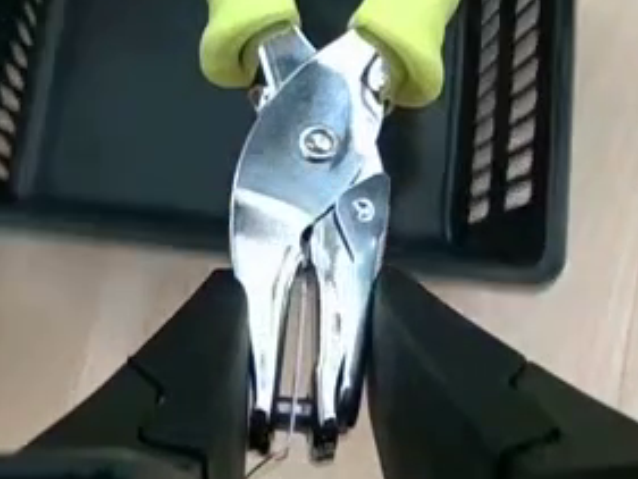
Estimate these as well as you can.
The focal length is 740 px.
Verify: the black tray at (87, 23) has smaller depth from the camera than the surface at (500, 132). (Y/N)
N
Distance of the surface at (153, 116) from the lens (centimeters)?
approx. 21.1 cm
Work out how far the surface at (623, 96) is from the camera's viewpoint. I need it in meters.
approx. 0.209 m
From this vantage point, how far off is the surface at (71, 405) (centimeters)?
approx. 20.4 cm
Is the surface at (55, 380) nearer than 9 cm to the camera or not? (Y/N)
N
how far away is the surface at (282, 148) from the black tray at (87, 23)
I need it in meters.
approx. 0.141 m
